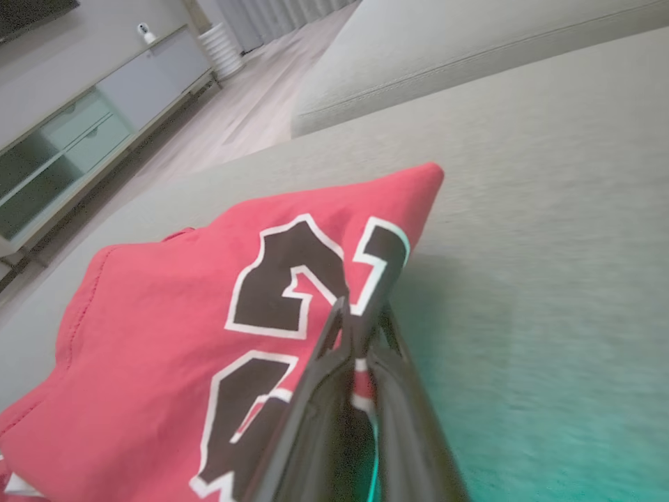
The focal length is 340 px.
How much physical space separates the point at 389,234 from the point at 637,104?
0.153 m

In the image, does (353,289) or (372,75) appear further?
(372,75)

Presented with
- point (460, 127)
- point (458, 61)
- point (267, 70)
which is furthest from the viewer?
point (267, 70)

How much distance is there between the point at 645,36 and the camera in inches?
7.93

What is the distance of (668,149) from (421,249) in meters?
0.104

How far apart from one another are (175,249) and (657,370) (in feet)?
0.630

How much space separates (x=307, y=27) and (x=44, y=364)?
3660 millimetres

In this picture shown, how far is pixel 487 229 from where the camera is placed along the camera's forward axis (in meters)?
0.141

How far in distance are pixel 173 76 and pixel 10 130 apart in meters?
1.056

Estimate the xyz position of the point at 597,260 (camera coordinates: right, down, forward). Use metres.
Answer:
(0.089, 0.003, 0.110)

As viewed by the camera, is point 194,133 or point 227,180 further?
point 194,133

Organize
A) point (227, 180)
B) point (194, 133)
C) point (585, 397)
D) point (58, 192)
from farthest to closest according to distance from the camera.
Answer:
point (194, 133) > point (58, 192) > point (227, 180) > point (585, 397)

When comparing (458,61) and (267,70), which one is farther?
(267,70)

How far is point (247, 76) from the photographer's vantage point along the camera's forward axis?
2903 millimetres

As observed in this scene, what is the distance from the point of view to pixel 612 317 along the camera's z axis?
96mm

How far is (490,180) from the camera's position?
16.1 cm

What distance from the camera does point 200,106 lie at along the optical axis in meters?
2.864

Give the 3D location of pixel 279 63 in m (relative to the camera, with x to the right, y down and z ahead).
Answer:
(-0.401, -1.388, 2.682)

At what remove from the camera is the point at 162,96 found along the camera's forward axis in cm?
248.5

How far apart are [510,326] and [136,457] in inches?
5.37

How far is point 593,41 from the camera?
354 mm

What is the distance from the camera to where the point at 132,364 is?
14.2 cm

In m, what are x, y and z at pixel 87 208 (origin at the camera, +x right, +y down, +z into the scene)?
(-1.515, -0.259, 2.206)
